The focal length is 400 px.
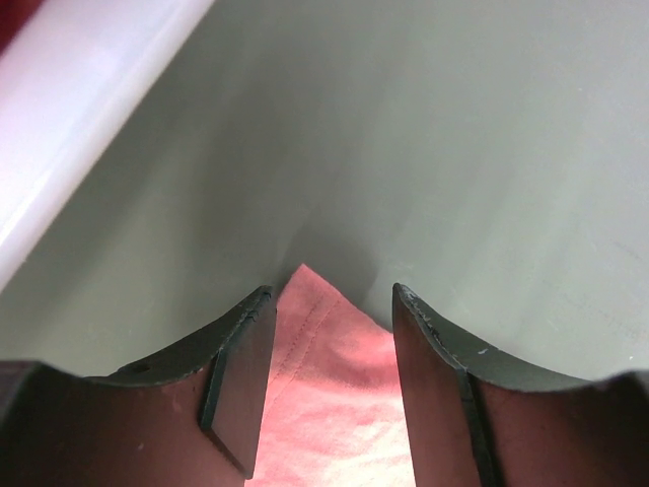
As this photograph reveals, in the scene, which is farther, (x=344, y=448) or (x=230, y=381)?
(x=344, y=448)

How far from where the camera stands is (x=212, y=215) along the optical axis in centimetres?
15.1

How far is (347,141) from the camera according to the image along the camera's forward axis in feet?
0.515

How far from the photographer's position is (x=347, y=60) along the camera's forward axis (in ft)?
0.502

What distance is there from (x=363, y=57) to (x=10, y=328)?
166 mm

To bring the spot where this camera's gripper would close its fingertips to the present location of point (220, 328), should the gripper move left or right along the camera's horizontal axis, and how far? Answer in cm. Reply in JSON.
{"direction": "left", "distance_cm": 2.9}

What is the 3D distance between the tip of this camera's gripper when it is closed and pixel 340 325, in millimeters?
15

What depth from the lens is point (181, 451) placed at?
64 millimetres

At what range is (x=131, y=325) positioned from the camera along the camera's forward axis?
15.0 centimetres

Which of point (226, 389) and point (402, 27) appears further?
point (402, 27)

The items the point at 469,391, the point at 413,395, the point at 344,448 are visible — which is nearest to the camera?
the point at 469,391

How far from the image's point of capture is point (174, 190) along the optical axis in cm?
14.7

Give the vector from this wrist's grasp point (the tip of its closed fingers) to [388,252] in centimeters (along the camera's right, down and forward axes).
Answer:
(2.4, -1.6, 1.6)

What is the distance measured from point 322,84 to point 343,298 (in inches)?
3.27

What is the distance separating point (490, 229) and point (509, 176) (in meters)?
0.025

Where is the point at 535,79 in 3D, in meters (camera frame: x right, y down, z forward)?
(0.088, -0.071, 0.168)

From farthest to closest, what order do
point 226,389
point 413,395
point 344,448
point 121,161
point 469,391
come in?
point 344,448, point 121,161, point 413,395, point 226,389, point 469,391

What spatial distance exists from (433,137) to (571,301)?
0.102 metres

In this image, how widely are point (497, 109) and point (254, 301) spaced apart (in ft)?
0.420

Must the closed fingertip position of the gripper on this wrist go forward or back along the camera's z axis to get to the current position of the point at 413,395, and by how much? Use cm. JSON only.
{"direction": "back", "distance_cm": 4.1}

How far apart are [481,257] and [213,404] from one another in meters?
0.134

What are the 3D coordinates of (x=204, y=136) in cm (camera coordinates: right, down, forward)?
(-4.7, -4.0, 14.7)

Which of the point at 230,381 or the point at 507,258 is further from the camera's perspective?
the point at 507,258

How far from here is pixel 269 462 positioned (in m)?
0.163

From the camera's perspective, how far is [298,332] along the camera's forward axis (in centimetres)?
15.5

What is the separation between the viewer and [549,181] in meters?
0.175

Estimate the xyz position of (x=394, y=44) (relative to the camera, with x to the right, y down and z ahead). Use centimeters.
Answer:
(2.6, -7.9, 15.6)
